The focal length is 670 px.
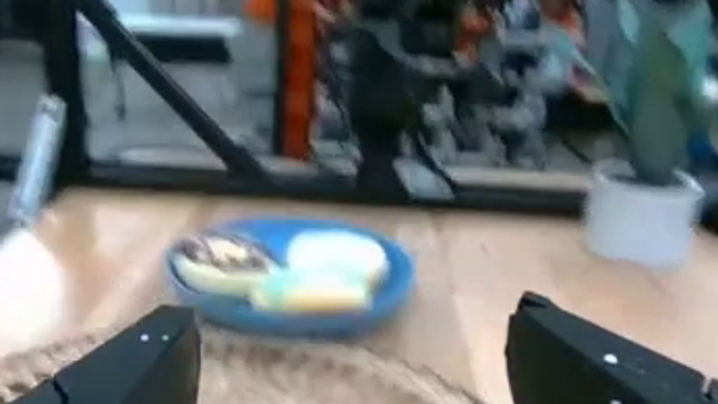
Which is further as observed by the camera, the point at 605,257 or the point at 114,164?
the point at 114,164

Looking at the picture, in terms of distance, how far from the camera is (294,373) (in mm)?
422

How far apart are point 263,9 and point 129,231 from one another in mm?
2020

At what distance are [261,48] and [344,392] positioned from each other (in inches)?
89.66

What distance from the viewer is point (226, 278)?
46.0 centimetres

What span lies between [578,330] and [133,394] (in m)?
0.059

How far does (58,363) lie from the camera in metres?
0.408

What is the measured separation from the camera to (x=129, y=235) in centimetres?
63.3

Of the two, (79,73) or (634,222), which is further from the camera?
(79,73)

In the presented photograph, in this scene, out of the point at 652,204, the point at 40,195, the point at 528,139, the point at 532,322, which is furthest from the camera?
the point at 528,139

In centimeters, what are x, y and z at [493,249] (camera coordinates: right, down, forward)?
(12.7, 4.6, 66.5)

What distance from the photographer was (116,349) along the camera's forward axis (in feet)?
0.262

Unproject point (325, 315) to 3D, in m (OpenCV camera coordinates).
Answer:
(-0.023, 0.076, 0.447)

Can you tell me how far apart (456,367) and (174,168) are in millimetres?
464

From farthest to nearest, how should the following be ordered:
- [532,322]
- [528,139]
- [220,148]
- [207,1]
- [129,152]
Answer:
[207,1] → [528,139] → [129,152] → [220,148] → [532,322]

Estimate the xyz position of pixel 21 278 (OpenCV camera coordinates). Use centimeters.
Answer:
(-27.7, 6.3, 52.2)

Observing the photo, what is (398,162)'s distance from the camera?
2.502 ft

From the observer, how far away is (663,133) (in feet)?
2.025

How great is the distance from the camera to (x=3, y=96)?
12.340 ft

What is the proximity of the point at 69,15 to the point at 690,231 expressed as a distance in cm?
66.3

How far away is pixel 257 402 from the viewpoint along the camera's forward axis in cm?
38.7

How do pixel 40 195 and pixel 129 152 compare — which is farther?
pixel 129 152

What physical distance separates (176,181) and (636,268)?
48.3 cm
